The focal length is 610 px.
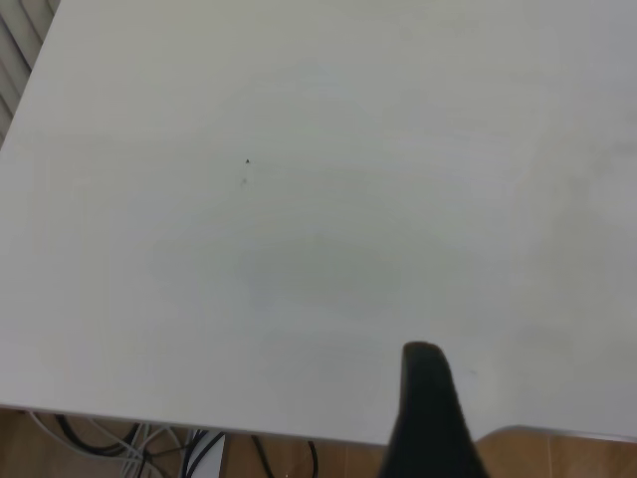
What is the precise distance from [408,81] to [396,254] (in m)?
0.187

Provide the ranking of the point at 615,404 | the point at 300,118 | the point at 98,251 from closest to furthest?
the point at 615,404
the point at 98,251
the point at 300,118

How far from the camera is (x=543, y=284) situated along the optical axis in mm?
509

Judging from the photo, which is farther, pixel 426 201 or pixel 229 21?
pixel 229 21

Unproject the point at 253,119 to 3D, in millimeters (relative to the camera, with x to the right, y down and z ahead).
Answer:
(-68, -119, 574)

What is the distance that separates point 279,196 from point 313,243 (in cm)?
5.5

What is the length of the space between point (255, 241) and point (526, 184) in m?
0.247

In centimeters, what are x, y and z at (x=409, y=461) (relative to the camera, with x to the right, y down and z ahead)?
(1.2, 3.1, 8.7)

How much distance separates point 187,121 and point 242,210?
0.357 ft

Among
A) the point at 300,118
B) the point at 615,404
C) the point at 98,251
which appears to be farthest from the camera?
the point at 300,118

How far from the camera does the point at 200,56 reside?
1.984 feet

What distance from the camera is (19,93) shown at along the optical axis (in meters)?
0.621

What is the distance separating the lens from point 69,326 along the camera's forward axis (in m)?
0.486

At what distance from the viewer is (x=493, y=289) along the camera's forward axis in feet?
1.661

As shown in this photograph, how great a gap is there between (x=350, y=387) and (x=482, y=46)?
14.58 inches

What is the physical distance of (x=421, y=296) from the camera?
50.2cm

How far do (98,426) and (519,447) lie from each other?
2.783ft

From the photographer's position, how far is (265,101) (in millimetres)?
583

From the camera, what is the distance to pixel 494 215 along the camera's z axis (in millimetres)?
535

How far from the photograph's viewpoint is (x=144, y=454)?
1212 millimetres

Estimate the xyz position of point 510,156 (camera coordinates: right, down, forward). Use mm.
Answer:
(169, -82, 562)

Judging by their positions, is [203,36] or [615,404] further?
[203,36]

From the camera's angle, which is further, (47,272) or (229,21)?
(229,21)
